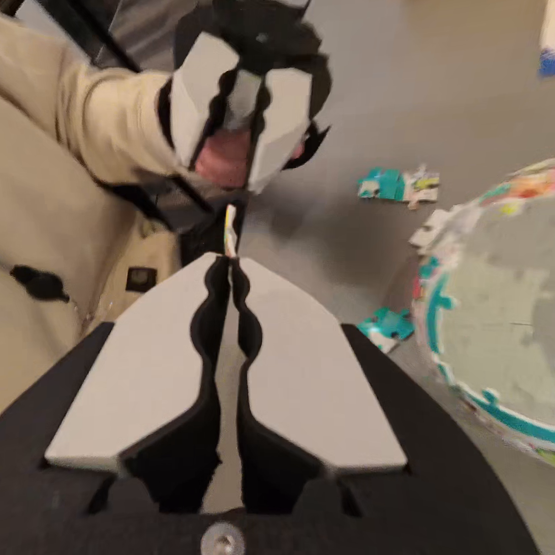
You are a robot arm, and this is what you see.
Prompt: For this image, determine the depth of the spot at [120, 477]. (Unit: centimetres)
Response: 5.7 cm.

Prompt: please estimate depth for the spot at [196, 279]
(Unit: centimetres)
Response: 10.8 cm.

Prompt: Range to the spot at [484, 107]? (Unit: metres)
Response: 0.311 m.

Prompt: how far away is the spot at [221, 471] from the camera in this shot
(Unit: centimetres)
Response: 27.4 cm.

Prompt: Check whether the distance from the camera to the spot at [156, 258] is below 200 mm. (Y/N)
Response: N.

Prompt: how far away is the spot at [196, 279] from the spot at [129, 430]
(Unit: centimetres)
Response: 5.3 cm.

